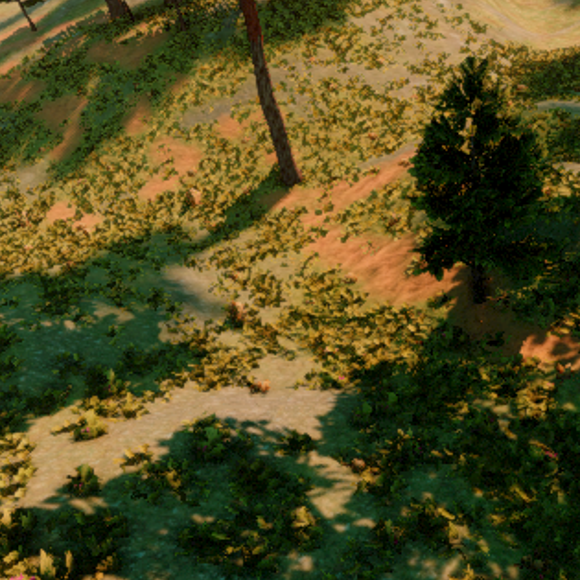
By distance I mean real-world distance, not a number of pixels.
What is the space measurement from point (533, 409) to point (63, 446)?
9298mm

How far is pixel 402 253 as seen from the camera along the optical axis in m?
18.2

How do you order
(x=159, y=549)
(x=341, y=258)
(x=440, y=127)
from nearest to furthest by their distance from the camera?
(x=159, y=549), (x=440, y=127), (x=341, y=258)

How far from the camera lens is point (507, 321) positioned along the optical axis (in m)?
14.2

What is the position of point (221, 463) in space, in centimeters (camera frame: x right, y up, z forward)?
(-128, -323, 1087)

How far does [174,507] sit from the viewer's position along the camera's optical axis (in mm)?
9562

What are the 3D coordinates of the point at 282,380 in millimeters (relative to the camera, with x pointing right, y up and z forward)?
(-202, -2315, 14977)

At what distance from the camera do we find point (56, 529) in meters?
8.79

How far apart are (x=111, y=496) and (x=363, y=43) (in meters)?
27.1

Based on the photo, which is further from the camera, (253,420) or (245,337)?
(245,337)

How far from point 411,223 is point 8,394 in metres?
12.6

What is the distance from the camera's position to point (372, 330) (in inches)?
633

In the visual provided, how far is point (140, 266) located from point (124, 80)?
14488 mm

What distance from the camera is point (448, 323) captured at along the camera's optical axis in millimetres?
15040

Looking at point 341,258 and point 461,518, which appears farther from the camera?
point 341,258

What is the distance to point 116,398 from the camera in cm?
1382

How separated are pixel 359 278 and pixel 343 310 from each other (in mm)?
1535

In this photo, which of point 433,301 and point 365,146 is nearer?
point 433,301

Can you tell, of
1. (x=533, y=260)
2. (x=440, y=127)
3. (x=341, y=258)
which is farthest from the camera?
(x=341, y=258)

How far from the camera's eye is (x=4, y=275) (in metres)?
19.4

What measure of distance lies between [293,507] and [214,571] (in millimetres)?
1936

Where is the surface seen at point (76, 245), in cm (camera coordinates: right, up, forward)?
(-816, 166, 2232)

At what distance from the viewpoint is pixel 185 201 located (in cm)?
2487
